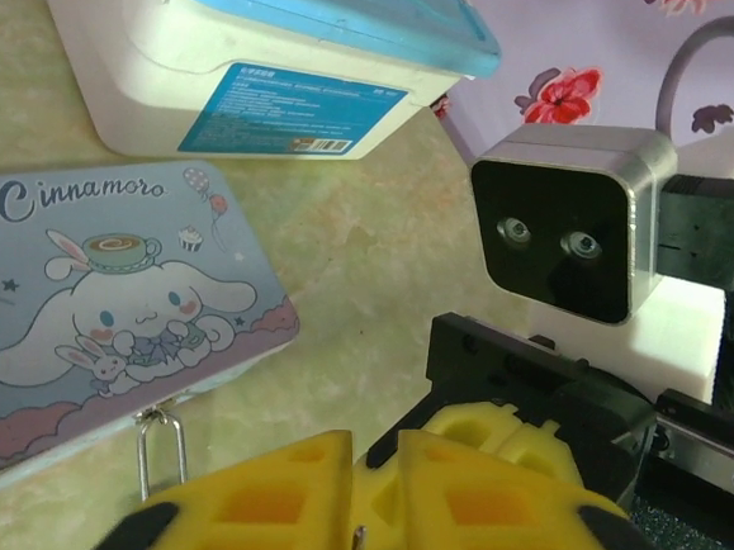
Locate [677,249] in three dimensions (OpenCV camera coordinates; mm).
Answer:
(69, -6, 110)

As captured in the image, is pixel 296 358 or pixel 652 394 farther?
pixel 296 358

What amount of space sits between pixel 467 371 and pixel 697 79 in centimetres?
61.7

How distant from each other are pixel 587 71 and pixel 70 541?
0.722 metres

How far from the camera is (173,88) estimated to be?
311mm

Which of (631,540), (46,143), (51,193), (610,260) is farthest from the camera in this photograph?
(46,143)

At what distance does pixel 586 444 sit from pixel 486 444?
2.2 cm

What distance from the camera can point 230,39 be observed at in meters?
0.289

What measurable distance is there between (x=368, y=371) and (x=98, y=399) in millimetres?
236

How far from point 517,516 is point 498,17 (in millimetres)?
777

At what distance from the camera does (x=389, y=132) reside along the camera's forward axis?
507 millimetres

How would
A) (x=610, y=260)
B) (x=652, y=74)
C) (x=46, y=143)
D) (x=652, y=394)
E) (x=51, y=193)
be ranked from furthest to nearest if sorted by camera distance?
(x=652, y=74) > (x=46, y=143) > (x=51, y=193) > (x=652, y=394) > (x=610, y=260)

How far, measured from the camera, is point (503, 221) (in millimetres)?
130

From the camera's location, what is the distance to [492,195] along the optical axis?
128 millimetres

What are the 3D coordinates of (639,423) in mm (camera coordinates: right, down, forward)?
(65, 35, 118)

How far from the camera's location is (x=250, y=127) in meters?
0.389

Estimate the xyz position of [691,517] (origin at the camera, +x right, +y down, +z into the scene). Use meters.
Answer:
(0.081, 0.060, 0.123)

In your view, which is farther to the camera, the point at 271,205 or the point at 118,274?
the point at 271,205

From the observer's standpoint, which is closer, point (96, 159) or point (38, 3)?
point (96, 159)

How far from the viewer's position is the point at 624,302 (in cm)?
11.8

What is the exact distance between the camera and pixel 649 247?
11.1cm

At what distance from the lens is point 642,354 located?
142 millimetres
